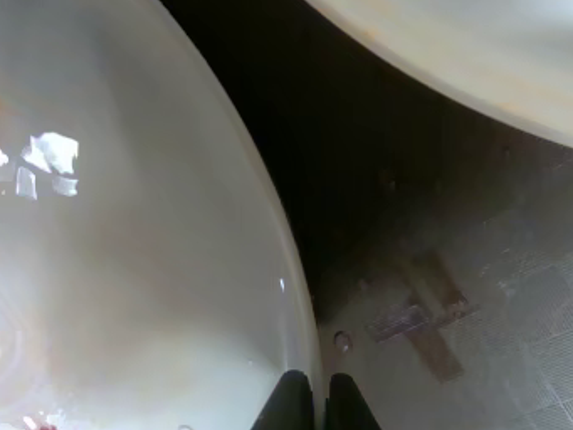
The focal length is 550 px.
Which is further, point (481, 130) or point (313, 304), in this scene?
point (313, 304)

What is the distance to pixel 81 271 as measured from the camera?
0.398ft

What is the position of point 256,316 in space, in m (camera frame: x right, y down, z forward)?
(-0.006, 0.020, 0.109)

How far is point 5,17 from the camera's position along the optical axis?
11.3cm

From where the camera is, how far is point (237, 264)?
109 millimetres

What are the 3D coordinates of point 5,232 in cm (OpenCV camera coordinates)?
(-6.3, 0.4, 12.6)

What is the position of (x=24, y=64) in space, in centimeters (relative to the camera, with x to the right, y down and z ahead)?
(-5.4, -3.1, 11.5)

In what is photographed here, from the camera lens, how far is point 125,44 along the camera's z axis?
10.6cm

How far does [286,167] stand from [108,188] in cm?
3.9

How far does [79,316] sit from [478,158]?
0.297 feet

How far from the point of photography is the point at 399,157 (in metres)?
0.10

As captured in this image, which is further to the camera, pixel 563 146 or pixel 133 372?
pixel 133 372

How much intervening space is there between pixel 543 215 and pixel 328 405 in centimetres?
4.8

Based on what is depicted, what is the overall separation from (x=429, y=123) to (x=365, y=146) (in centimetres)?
1.2

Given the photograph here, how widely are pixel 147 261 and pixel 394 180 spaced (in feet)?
0.18

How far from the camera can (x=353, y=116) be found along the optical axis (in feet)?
0.32

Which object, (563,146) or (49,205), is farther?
(49,205)

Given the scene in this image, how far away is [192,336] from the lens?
4.53 inches

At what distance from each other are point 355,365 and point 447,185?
4.3 cm

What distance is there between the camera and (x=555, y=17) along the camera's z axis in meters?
0.07

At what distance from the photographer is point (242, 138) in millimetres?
103
